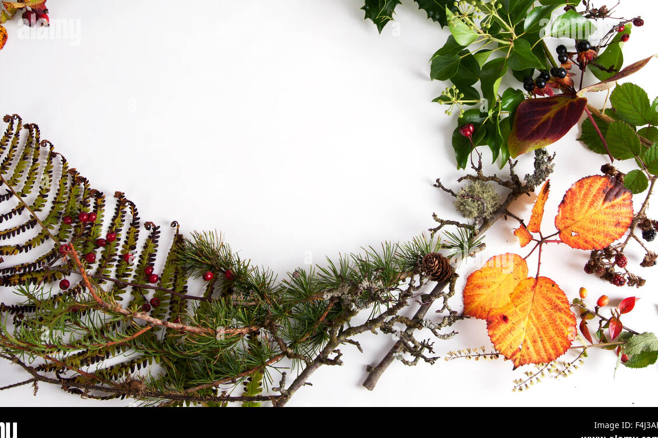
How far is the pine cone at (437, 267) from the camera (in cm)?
46.9
